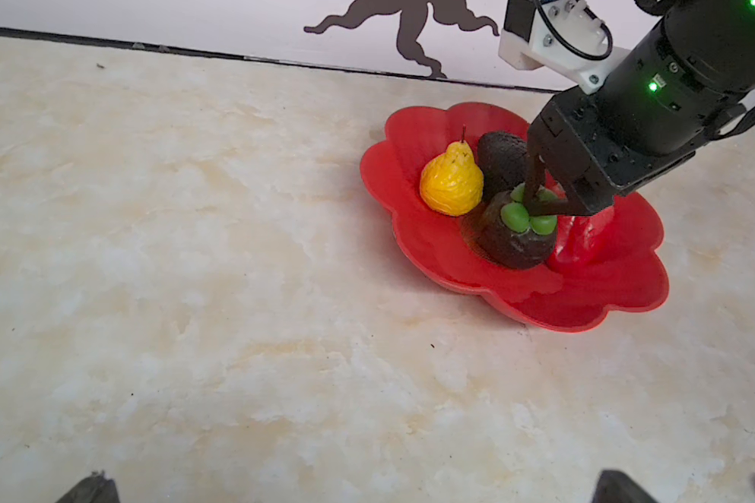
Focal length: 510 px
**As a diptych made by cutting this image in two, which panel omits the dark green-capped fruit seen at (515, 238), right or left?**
Left

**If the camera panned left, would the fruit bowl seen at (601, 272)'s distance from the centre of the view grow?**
Yes

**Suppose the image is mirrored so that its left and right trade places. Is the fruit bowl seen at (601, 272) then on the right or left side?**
Left

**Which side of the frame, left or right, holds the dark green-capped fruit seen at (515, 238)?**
Right

